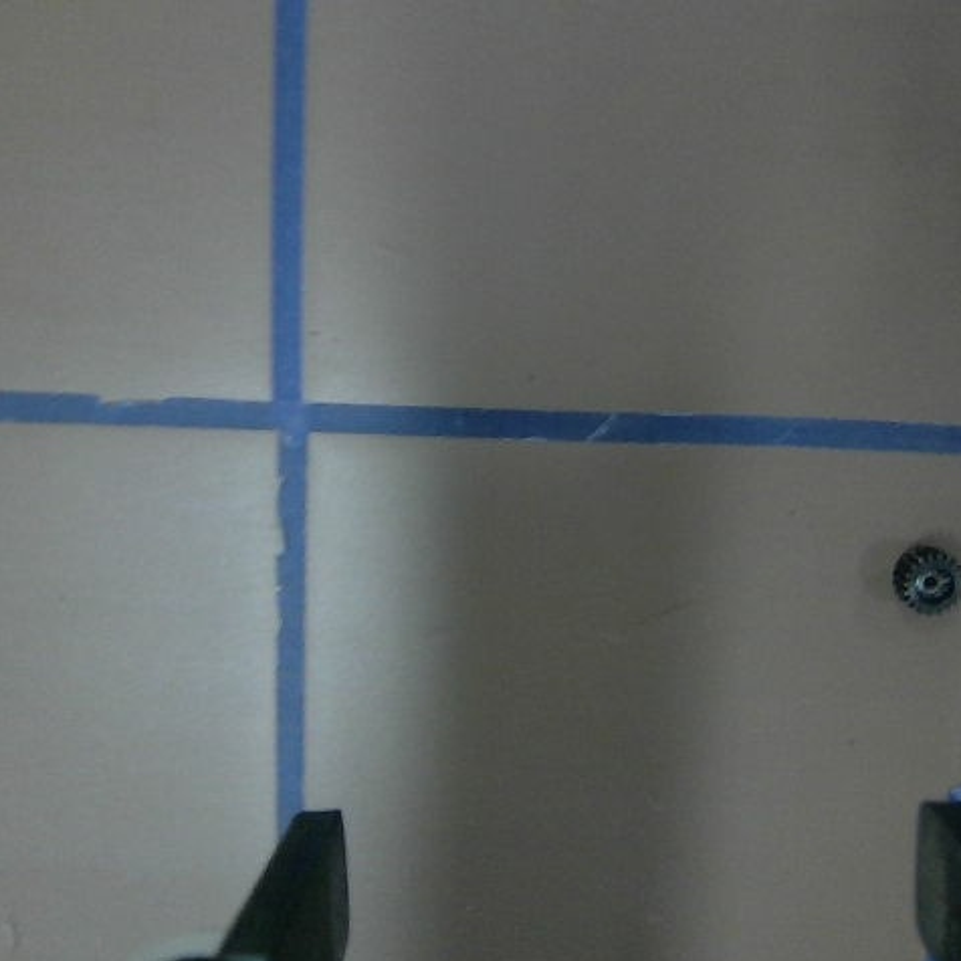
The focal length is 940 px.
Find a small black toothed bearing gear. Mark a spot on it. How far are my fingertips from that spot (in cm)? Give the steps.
Where the fingertips would meet: pixel (625, 824), depth: about 16.0 cm
Small black toothed bearing gear: pixel (925, 574), depth: about 31.6 cm
Ahead = object depth - fingertip depth = 31.6 - 16.0 = 15.6 cm
Right of the fingertips: about 11.3 cm
Down from the fingertips: about -2.8 cm
Straight-line distance = sqrt(ahead^2 + right^2 + down^2) = sqrt(15.6^2 + 11.3^2 + (-2.8)^2) = 19.5 cm
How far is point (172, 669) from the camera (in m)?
0.33
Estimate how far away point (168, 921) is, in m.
0.35
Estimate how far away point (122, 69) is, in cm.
29.1
